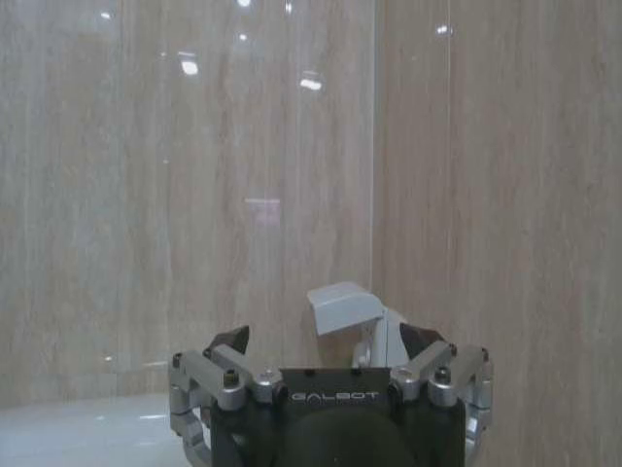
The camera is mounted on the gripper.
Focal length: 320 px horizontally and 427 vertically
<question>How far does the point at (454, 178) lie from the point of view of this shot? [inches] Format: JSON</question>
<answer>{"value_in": 13.6}</answer>
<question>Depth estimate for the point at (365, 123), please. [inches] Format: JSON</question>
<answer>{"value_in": 22.1}</answer>
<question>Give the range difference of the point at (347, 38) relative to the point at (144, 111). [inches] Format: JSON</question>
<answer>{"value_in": 3.1}</answer>
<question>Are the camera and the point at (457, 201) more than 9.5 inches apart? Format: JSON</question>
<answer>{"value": true}</answer>
